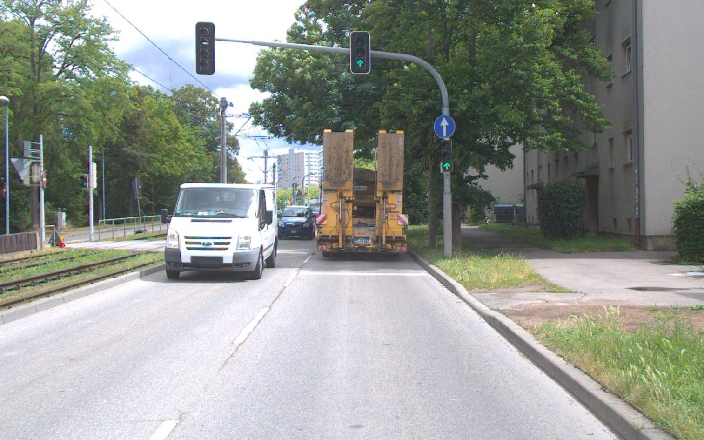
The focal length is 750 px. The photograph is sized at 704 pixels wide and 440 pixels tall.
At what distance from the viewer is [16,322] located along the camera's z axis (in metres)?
9.89

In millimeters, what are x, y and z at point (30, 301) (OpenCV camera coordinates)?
(-5330, 1291, 12630)

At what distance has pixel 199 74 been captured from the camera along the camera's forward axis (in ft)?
65.7

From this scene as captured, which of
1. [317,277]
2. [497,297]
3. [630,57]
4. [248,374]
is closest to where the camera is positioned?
[248,374]

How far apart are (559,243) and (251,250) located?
1183 cm

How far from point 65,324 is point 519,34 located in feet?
45.7

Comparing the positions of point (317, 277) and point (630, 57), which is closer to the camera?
point (317, 277)

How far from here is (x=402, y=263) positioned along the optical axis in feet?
66.0

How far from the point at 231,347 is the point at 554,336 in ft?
11.6

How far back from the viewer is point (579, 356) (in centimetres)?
691

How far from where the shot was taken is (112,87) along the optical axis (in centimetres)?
4689

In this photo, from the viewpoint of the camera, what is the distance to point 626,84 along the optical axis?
24.0 m

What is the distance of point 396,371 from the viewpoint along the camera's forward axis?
719cm

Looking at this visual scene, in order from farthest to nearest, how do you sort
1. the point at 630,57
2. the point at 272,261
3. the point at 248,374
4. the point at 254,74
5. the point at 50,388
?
the point at 254,74 > the point at 630,57 > the point at 272,261 > the point at 248,374 > the point at 50,388

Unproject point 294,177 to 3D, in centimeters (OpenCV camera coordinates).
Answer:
(-594, -420, 7833)

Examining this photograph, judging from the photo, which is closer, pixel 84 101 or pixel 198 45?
pixel 198 45

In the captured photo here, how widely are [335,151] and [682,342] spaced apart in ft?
46.6

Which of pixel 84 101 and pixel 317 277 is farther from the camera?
pixel 84 101

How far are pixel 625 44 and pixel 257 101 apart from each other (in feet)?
46.0

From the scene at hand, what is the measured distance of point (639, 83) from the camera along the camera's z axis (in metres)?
22.4

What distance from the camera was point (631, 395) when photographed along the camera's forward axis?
221 inches

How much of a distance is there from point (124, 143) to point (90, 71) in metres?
11.6

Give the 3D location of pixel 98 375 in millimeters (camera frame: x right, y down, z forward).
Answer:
(-2291, 1346, 6893)
